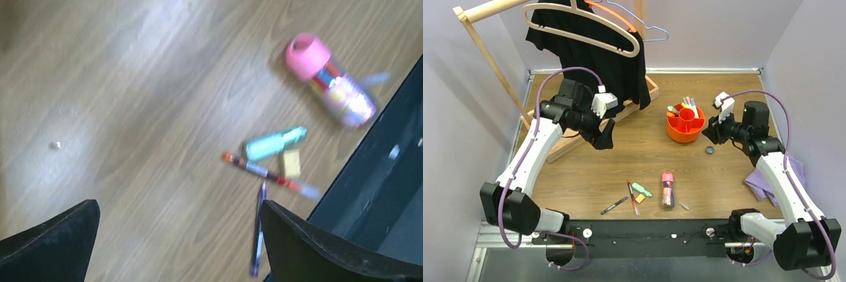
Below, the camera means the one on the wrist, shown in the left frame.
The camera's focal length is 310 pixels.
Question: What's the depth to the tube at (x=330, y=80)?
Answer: approx. 0.348 m

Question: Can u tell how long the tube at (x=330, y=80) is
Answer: approx. 0.131 m

